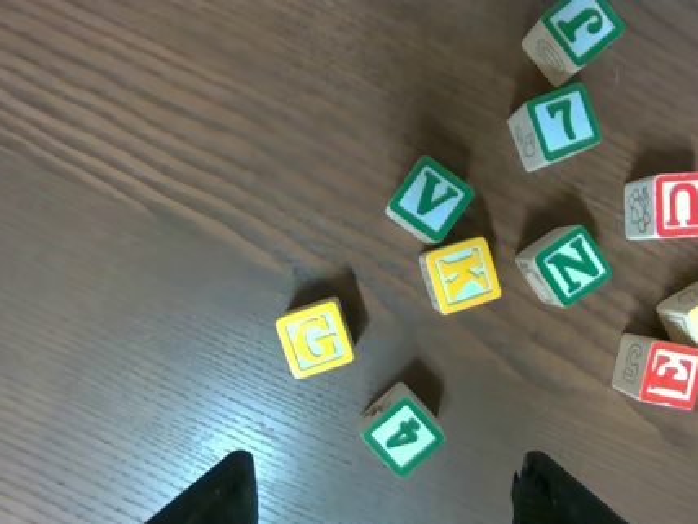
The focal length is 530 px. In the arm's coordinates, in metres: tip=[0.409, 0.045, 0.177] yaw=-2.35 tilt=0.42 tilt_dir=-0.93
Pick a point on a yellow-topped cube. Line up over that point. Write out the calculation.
Yellow-topped cube: at (310, 327)
Spot straight below the gripper: (356, 352)
Offset right in the image ≈ -0.021 m
Offset up in the image ≈ 0.011 m
Image right, in the arm's axes = (cos(yaw), sin(yaw)) = (cos(-2.35), sin(-2.35)) = (-0.703, -0.711)
Image up, in the arm's axes = (-sin(yaw), cos(yaw)) = (0.711, -0.703)
Move = offset right · image right + offset up · image up = -0.021 · (-0.703, -0.711) + 0.011 · (0.711, -0.703) = (0.023, 0.007) m
New position = tip + move = (0.409, 0.045) + (0.023, 0.007) = (0.432, 0.052) m
Distance to move = √(0.023² + 0.007²) = 0.024 m
Lined up before moving (within 0.02 m)? 0.024 ≥ 0.02, so no
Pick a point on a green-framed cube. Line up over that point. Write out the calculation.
Green-framed cube: at (431, 201)
Spot straight below the gripper: (356, 352)
Offset right in the image ≈ 0.034 m
Offset up in the image ≈ 0.070 m
Image right, in the arm's axes = (cos(yaw), sin(yaw)) = (cos(-2.35), sin(-2.35)) = (-0.703, -0.711)
Image up, in the arm's axes = (-sin(yaw), cos(yaw)) = (0.711, -0.703)
Move = offset right · image right + offset up · image up = 0.034 · (-0.703, -0.711) + 0.070 · (0.711, -0.703) = (0.026, -0.073) m
New position = tip + move = (0.409, 0.045) + (0.026, -0.073) = (0.435, -0.028) m
Distance to move = √(0.026² + (-0.073)²) = 0.077 m
Lined up before moving (within 0.02 m)? 0.077 ≥ 0.02, so no
